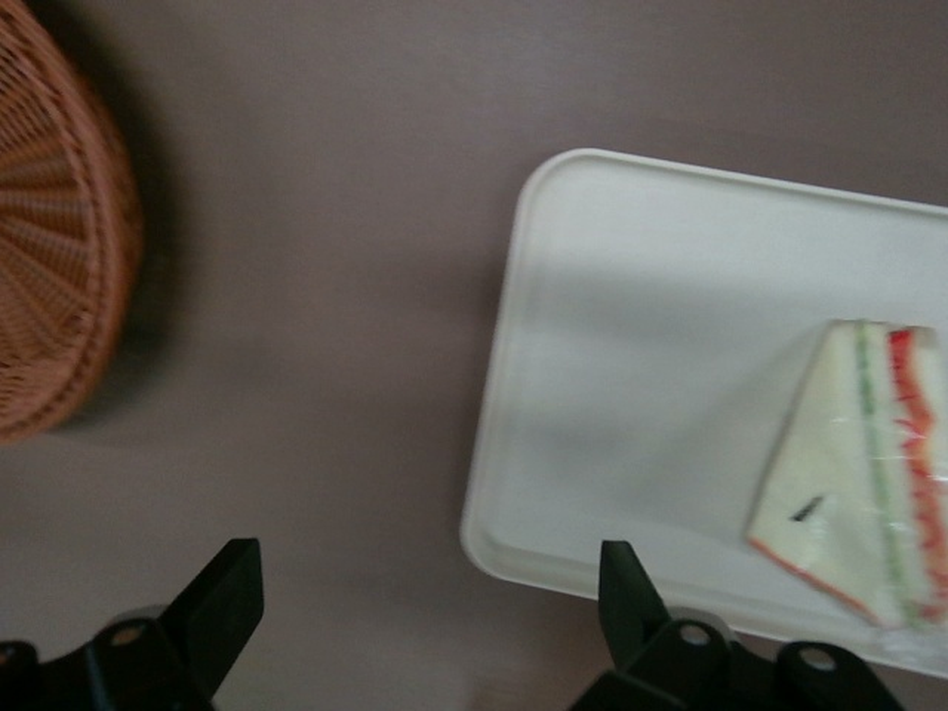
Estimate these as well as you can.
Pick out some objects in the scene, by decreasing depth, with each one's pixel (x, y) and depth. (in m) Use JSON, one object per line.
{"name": "brown wicker basket", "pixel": [70, 214], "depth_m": 0.331}
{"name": "wrapped sandwich", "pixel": [853, 498], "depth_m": 0.316}
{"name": "white plastic tray", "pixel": [659, 325], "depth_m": 0.314}

